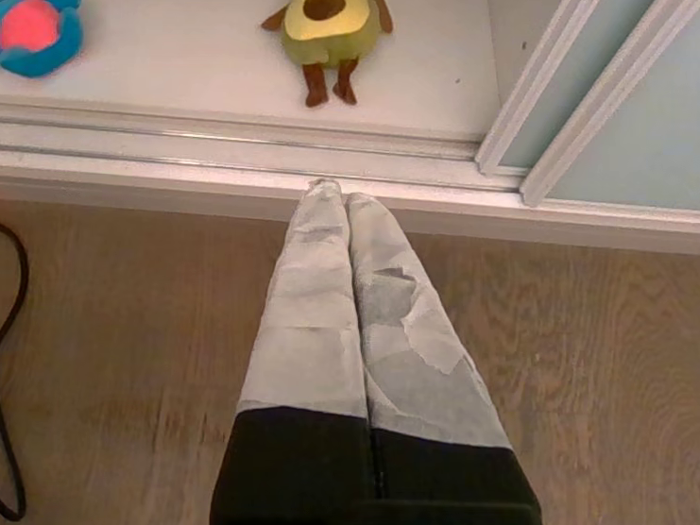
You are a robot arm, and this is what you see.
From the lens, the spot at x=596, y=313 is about 80 centimetres away.
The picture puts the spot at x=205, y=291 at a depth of 73 centimetres.
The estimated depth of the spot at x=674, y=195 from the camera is 74 centimetres.
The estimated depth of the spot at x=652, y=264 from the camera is 84 centimetres.
